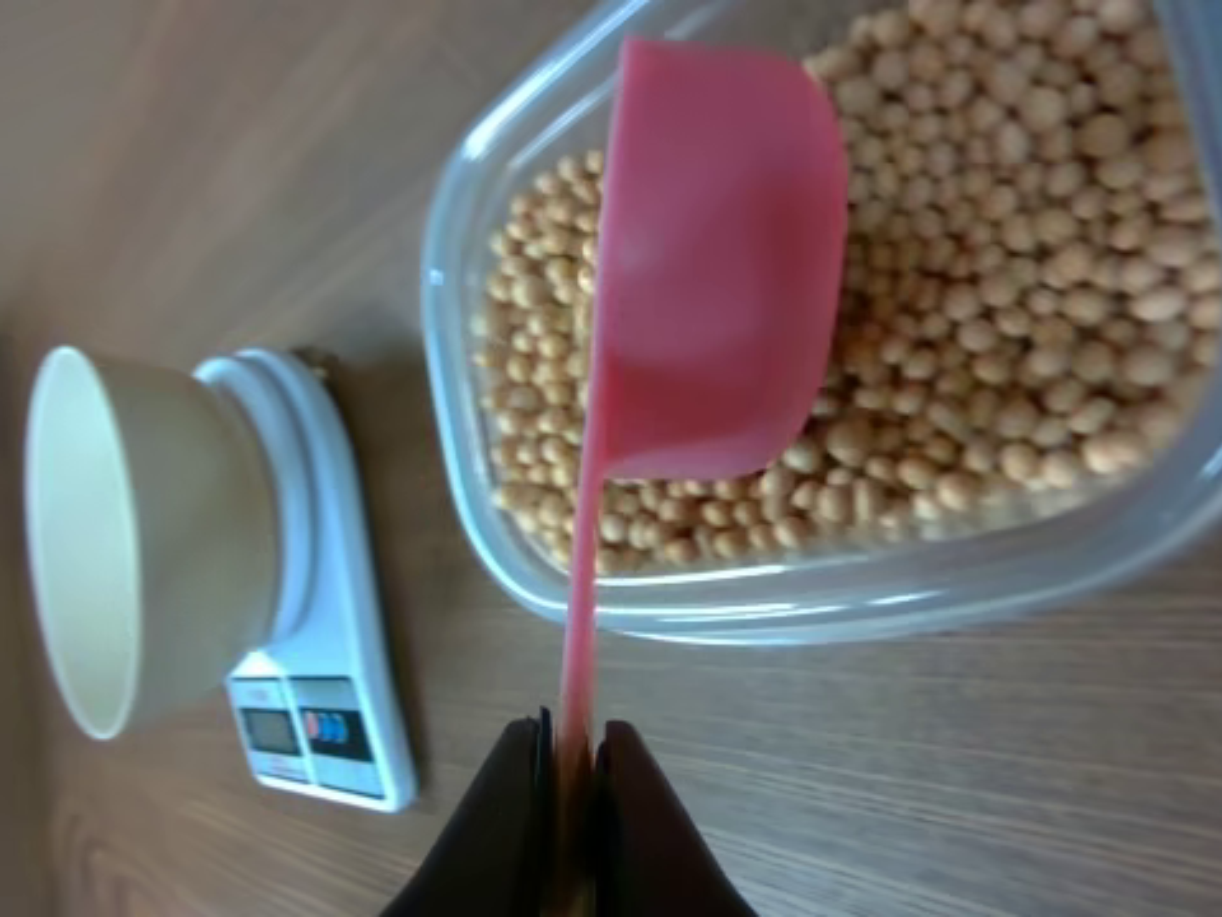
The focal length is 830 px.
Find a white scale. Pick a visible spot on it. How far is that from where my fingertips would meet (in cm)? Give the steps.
Where the fingertips would meet: at (572, 760), depth ≈ 9.5 cm
White scale: at (309, 686), depth ≈ 38.2 cm
Forward = object depth - fingertip depth = 38.2 - 9.5 = 28.7 cm
Right of the fingertips ≈ -12.3 cm
Down from the fingertips ≈ 7.2 cm
Total distance = √(forward² + right² + down²) = √(28.7² + (-12.3)² + 7.2²) = 32.0 cm
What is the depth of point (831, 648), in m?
0.210
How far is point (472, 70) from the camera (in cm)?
29.9
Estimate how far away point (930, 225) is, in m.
0.150
